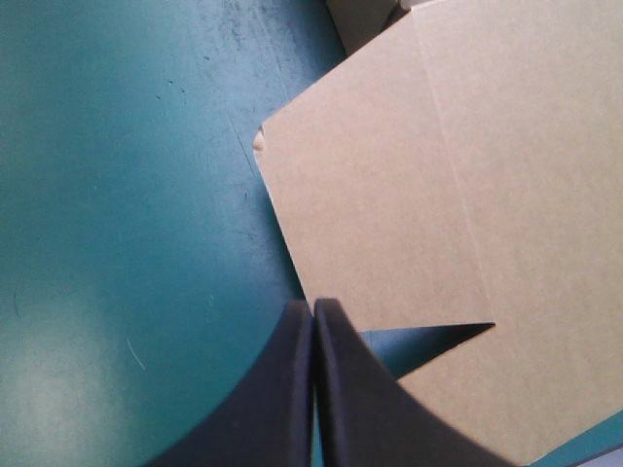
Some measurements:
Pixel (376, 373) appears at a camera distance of 8.3 cm.
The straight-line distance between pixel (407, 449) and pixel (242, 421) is 2.3 cm.
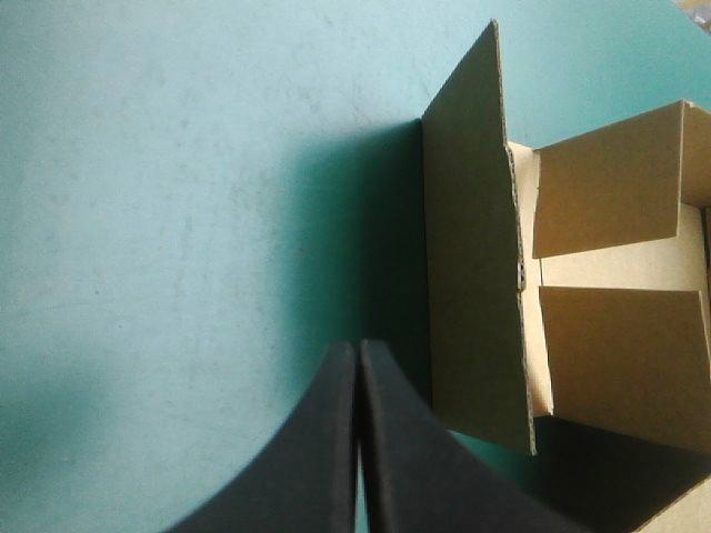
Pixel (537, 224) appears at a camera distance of 37.8 cm.
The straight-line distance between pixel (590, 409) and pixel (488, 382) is 11.3 cm.
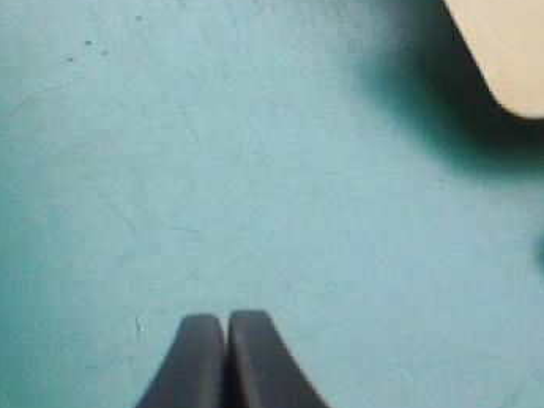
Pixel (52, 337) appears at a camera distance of 29.5 cm.
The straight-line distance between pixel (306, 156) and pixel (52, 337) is 13.6 cm.
